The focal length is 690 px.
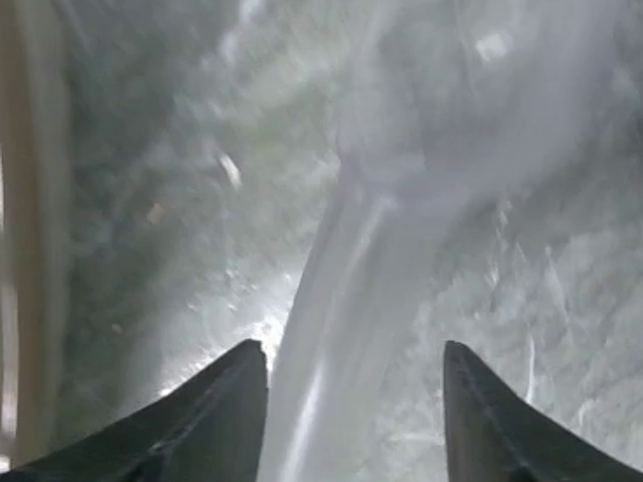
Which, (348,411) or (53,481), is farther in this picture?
(348,411)

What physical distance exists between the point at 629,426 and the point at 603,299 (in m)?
0.044

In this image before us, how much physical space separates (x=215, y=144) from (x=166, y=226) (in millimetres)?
28

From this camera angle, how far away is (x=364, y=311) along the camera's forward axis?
0.201 metres

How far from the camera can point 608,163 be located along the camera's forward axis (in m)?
0.184

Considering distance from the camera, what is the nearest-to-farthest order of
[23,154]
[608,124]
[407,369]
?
[23,154] → [608,124] → [407,369]

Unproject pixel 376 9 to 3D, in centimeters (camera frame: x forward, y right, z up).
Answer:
(17.9, 1.4, 6.0)

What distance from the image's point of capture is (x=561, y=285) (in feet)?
0.637

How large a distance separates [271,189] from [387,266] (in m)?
0.039

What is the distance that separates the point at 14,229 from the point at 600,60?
14.5cm

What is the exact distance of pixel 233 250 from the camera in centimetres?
19.9

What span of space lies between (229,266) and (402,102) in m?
0.067

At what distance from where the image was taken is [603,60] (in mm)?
177

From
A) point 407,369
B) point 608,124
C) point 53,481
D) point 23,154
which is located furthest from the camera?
point 407,369

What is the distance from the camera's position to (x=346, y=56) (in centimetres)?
18.3

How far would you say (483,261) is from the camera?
194 mm

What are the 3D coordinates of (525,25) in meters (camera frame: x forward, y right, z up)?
(0.177, 0.053, 0.056)

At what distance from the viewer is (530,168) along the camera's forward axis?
186 millimetres

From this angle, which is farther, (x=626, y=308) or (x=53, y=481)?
(x=626, y=308)

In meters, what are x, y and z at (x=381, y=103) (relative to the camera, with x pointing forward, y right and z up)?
(0.185, 0.016, 0.037)

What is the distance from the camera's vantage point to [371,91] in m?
0.184

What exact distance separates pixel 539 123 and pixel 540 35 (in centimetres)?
2.2

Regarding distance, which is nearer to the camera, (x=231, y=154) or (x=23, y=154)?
(x=23, y=154)
